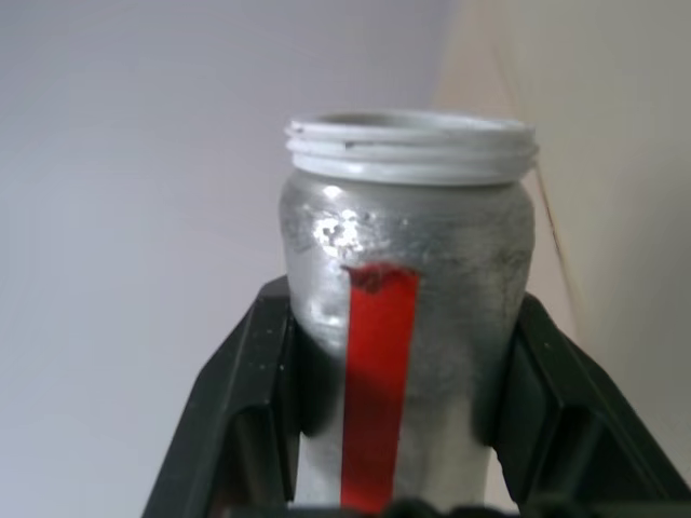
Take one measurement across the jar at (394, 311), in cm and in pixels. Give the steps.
Actual span ≈ 3.6 cm
Endpoints: (292, 310), (517, 313)
Span in pixels = √((517 - 292)² + (313 - 310)²) = 225 px
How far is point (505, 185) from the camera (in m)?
0.062
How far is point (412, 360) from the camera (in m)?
0.063
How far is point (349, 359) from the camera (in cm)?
6.4
